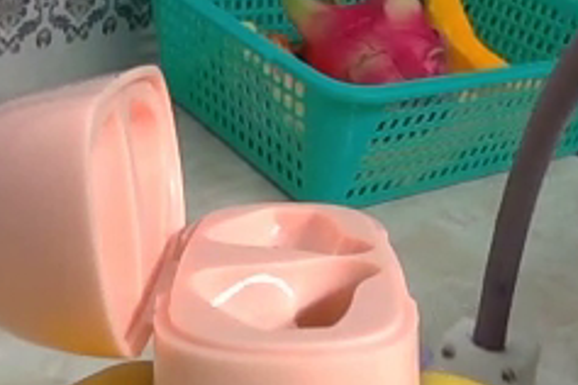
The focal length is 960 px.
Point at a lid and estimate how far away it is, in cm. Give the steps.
Pixel: (62, 193)
Opposite edges: (48, 93), (81, 352)
Size in the image = √((81 - 48)² + (352 - 93)²) = 261 px
True size ≈ 2.3 cm
Distance from the camera = focal length · true size / size in the image = 960 · 2.3 / 261 = 8.5 cm
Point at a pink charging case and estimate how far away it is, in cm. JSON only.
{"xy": [279, 305], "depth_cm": 7.7}
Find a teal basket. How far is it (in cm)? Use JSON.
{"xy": [328, 140], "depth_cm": 55.9}
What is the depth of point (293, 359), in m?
0.066
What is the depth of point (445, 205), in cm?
64.3
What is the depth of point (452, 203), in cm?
64.9
